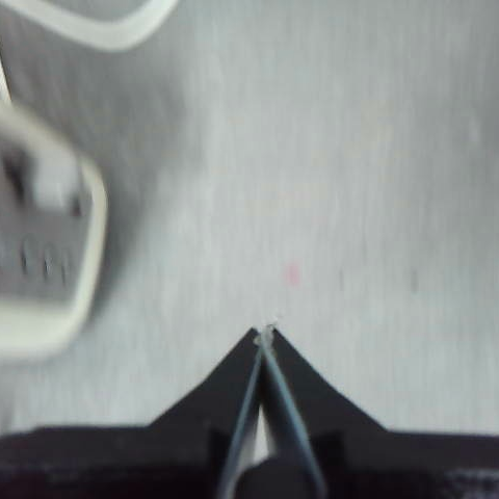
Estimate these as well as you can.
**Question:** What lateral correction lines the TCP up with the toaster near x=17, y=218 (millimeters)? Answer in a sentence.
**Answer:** The left/right displacement of the toaster near x=17, y=218 relative to the tool tip is 131 millimeters to the left.

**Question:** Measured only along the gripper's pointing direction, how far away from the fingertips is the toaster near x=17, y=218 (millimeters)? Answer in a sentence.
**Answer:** Measured along the approach axis, the fingertips are short of the toaster near x=17, y=218 by 120 millimeters.

